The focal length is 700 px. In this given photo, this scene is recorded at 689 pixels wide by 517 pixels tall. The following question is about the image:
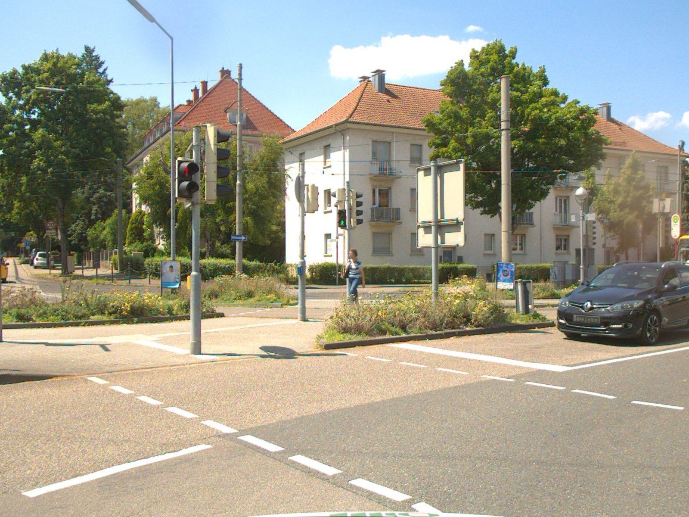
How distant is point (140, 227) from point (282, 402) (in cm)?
5221

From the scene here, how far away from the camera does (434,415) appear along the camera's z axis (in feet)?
22.1

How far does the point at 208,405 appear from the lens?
6992mm

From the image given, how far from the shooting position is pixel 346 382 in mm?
8403

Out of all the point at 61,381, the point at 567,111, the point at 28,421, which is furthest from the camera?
the point at 567,111

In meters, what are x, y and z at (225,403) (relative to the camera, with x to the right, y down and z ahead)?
(-1.22, 1.41, 7.14)

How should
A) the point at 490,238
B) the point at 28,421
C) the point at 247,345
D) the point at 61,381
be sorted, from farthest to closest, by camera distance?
1. the point at 490,238
2. the point at 247,345
3. the point at 61,381
4. the point at 28,421

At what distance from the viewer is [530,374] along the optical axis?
29.6ft

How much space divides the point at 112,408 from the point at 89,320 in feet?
27.2

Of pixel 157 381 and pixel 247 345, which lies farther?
pixel 247 345

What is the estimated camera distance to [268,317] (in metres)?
16.8

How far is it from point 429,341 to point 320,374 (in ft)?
12.9

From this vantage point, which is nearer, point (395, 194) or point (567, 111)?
point (567, 111)

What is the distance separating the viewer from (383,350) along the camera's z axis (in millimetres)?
11139

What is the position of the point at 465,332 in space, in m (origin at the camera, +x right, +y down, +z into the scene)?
(2.39, 1.40, 13.77)

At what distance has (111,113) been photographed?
44.0m

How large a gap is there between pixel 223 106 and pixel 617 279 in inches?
1981

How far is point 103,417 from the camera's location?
6.46m

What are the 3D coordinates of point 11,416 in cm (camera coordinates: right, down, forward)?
(-307, 139, 644)

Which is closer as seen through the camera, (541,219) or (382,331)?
(382,331)

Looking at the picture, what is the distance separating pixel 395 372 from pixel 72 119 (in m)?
37.5

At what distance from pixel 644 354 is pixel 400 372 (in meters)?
4.60

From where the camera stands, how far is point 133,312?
1513 cm
